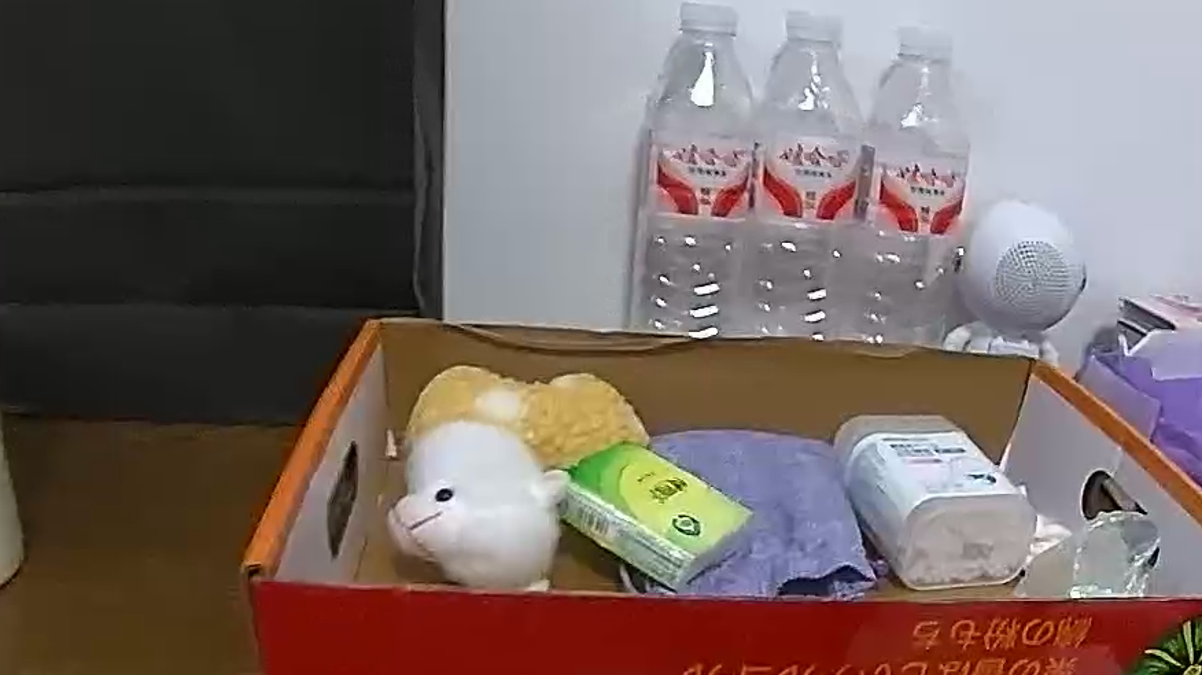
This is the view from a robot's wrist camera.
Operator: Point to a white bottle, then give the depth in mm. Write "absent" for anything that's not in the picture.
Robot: x=933, y=493, 388 millimetres
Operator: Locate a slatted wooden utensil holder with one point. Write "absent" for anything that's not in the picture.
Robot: absent
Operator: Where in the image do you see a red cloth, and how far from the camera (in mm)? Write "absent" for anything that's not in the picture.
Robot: absent
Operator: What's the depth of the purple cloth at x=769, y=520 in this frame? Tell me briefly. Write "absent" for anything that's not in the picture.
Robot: Maybe 396 millimetres.
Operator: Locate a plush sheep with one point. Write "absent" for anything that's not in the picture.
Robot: x=480, y=500
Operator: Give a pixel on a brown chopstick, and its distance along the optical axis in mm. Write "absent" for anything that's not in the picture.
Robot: absent
